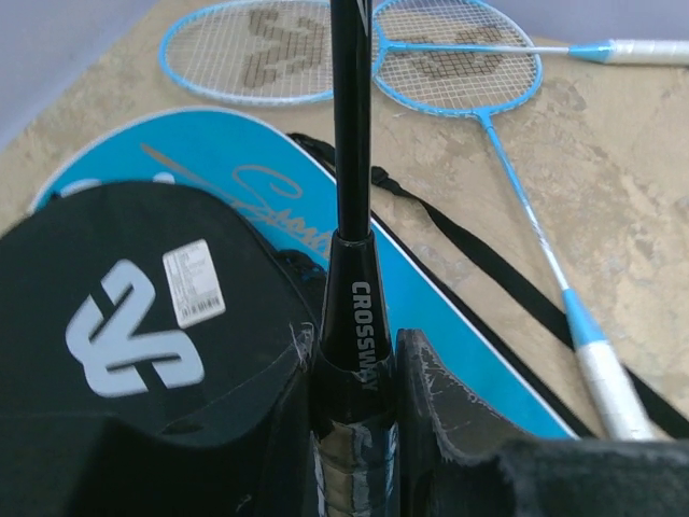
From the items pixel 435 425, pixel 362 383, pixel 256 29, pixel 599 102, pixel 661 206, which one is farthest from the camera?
pixel 256 29

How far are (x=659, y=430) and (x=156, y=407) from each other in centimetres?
33.8

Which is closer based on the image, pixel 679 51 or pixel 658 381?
pixel 658 381

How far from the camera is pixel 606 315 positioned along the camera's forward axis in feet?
1.14

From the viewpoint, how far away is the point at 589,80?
0.49 meters

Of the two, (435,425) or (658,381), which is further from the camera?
(658,381)

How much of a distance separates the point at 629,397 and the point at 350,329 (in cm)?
26.5

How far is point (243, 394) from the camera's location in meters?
0.09

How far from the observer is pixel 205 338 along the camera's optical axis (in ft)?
1.09

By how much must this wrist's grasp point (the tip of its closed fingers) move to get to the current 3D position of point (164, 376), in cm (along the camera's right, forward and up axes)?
(-12.7, 17.1, -5.2)

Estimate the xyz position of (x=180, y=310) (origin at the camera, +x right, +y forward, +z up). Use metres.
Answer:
(-0.116, 0.345, -0.038)

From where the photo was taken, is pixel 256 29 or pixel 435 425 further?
pixel 256 29

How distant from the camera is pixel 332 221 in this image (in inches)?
15.48

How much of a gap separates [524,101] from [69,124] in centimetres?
47.1

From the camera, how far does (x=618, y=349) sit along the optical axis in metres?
0.33

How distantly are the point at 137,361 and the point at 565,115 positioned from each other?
1.486 ft

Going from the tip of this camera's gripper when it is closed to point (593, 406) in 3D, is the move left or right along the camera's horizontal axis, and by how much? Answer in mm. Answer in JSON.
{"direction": "right", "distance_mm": 171}

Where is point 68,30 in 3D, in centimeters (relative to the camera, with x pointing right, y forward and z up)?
(-29.6, 53.1, 24.6)

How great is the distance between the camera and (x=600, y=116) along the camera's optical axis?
0.46m

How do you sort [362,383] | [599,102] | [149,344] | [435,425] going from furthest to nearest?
1. [599,102]
2. [149,344]
3. [362,383]
4. [435,425]

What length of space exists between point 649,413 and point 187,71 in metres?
0.53

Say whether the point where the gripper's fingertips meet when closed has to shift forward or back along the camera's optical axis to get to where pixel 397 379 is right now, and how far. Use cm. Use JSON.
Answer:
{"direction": "back", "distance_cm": 2.8}

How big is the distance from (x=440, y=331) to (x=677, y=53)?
44.8cm

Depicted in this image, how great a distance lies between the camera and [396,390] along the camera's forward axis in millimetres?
119

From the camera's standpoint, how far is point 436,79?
494 millimetres

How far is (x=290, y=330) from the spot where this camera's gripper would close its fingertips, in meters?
0.19

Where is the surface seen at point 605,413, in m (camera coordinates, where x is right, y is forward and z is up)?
(0.174, 0.289, -0.103)
